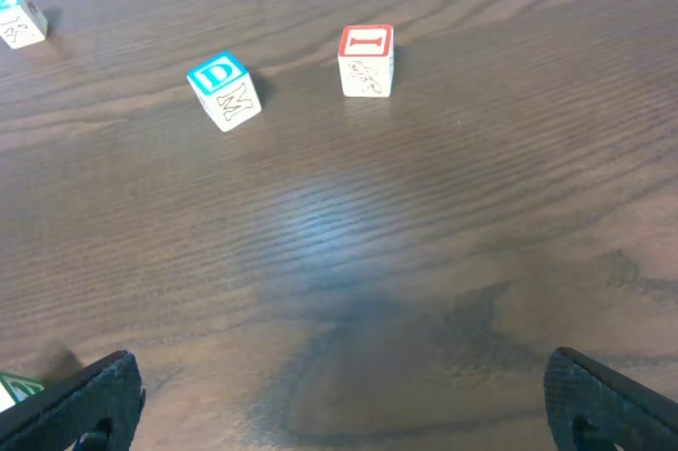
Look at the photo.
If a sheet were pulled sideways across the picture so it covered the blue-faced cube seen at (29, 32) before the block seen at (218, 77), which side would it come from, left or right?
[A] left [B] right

A

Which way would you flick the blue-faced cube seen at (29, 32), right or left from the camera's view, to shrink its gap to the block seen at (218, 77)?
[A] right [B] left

A

